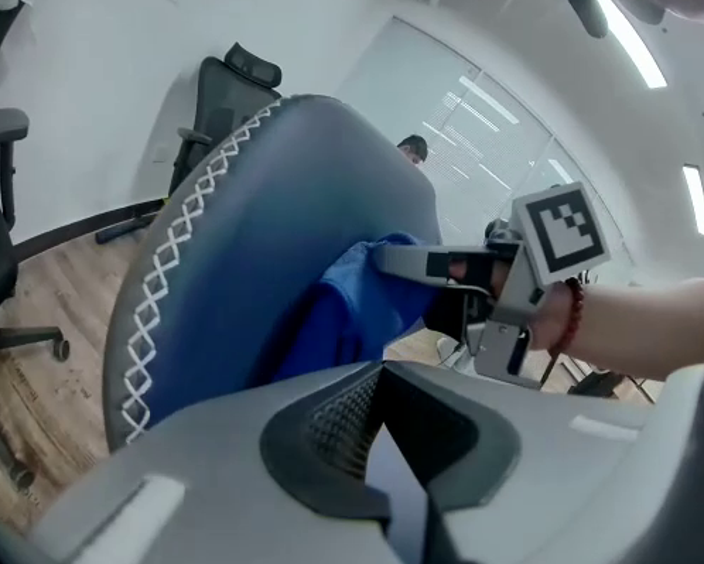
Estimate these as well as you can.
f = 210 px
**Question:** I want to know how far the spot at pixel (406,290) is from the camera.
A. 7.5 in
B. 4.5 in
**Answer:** A

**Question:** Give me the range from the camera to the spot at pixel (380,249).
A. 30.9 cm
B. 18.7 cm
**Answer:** B

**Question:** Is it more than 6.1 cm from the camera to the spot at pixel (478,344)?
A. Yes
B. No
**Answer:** A

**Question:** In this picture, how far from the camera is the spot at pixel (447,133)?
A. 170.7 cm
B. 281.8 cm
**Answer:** A

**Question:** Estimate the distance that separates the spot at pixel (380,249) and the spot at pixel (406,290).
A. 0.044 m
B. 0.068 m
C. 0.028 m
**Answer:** A

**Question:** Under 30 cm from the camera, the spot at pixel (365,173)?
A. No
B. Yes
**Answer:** B

